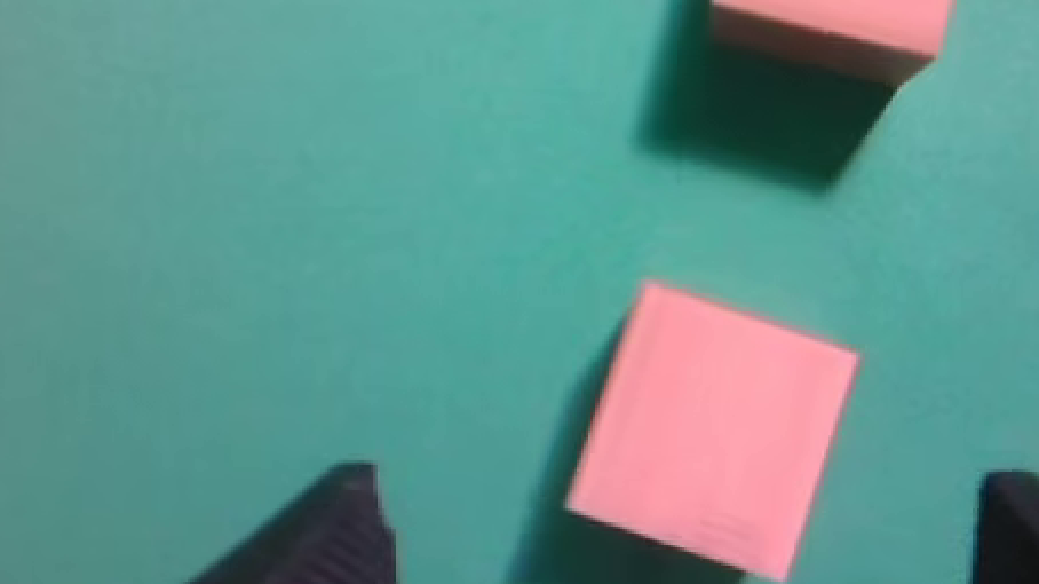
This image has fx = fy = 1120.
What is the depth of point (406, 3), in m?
0.175
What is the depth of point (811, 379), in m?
0.151
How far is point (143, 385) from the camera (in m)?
0.172
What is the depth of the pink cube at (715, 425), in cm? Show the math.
Physical span ≈ 3.2 cm
Endpoints: (674, 546), (753, 317)
Span in the image = sqrt((753 - 674)^2 + (546 - 317)^2) = 242 px
Distance = focal length * physical span / span in the image = 1120 * 3.2 / 242 = 14.8 cm
